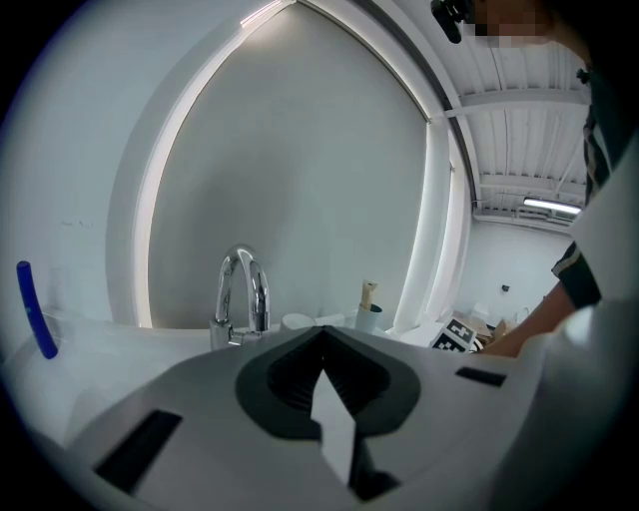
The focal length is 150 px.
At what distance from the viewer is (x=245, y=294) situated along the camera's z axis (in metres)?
0.448

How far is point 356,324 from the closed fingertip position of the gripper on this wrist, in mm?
421

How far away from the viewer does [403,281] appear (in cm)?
109.4

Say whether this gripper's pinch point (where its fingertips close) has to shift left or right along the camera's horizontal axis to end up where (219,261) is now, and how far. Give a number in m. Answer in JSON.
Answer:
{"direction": "left", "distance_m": 0.301}

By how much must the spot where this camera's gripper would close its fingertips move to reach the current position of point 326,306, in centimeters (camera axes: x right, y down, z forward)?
(2.2, 17.8, 55.4)

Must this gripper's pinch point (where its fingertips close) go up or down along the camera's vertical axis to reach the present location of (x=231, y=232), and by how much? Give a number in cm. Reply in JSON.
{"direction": "up", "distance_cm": 12.3}

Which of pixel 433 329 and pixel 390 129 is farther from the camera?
pixel 433 329

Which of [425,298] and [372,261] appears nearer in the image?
[372,261]

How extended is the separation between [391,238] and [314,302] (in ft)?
1.992

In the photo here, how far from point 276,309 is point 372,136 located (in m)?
0.923

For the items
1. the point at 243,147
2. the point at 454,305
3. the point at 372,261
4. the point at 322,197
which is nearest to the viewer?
the point at 243,147

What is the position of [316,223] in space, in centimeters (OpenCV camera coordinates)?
(-1.6, -12.3, 54.9)

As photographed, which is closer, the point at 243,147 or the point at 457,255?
the point at 243,147

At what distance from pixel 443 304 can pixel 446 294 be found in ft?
0.474

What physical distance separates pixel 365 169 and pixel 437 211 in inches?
30.89

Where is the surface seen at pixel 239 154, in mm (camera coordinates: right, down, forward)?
(-235, -295, 355)

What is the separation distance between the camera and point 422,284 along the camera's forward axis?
1030 millimetres

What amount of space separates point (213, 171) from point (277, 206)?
0.214 meters

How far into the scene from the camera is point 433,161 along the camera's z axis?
3.236 feet

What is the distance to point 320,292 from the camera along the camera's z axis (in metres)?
0.627

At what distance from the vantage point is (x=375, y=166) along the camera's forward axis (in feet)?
2.212

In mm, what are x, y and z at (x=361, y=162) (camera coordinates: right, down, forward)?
(191, -434, 616)

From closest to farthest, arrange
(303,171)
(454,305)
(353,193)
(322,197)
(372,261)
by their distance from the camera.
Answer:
(303,171)
(322,197)
(353,193)
(372,261)
(454,305)

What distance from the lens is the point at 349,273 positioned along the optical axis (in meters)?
0.706

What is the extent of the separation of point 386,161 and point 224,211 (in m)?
0.832

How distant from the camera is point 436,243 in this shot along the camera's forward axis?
3.220 feet

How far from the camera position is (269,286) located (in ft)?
1.620
